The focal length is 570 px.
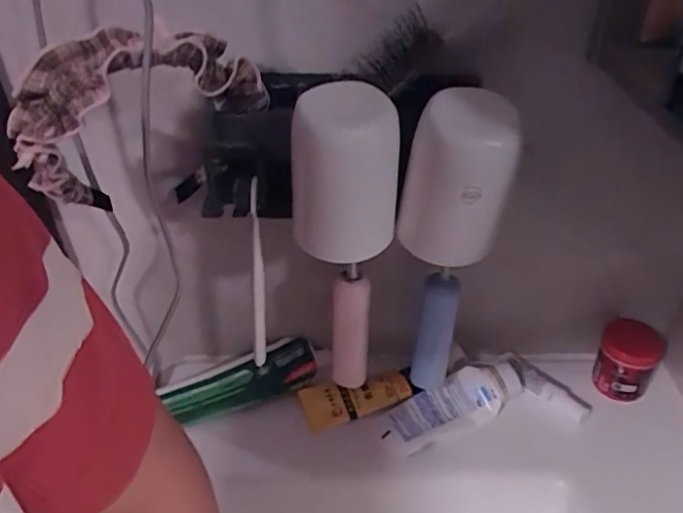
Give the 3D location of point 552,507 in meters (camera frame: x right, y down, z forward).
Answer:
(0.176, 0.209, 0.471)

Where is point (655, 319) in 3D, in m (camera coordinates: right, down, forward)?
(0.308, 0.062, 0.554)

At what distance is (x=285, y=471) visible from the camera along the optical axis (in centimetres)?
50.5

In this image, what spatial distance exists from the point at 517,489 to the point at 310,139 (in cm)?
35.5

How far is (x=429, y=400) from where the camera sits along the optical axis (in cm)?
53.0

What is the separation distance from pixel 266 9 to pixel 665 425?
0.476 m

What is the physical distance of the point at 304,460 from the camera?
50.8 centimetres

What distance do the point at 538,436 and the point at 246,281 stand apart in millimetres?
311

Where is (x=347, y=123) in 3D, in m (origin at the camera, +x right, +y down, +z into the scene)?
(0.003, -0.066, 0.281)

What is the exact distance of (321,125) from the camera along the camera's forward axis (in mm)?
299

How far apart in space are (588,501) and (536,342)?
17.7 cm

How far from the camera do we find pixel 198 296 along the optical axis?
57.2cm

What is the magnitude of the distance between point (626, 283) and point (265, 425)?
36.2 cm

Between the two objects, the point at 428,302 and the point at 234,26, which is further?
the point at 428,302

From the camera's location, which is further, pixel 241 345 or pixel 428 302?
pixel 241 345

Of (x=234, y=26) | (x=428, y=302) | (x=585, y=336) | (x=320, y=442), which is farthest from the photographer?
(x=585, y=336)

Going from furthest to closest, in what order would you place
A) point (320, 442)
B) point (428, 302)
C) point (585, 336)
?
point (585, 336) > point (320, 442) > point (428, 302)

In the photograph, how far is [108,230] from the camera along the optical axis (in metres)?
0.458

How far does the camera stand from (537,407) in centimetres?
53.6

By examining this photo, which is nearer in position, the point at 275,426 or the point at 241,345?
the point at 275,426

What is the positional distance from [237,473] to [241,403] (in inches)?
2.73

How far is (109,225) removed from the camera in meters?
0.457

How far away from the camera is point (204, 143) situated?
16.18 inches
